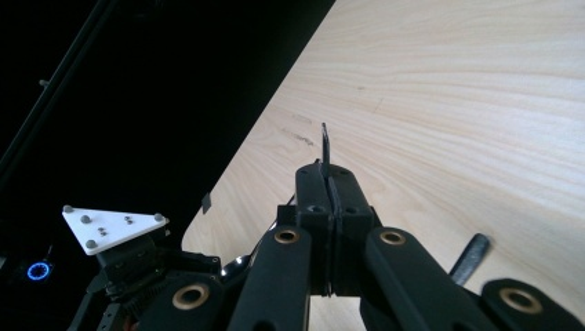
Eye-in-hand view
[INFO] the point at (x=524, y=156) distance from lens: 7in
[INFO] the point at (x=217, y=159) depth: 44in
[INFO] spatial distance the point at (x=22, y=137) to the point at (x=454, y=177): 44in
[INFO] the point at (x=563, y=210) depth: 6in
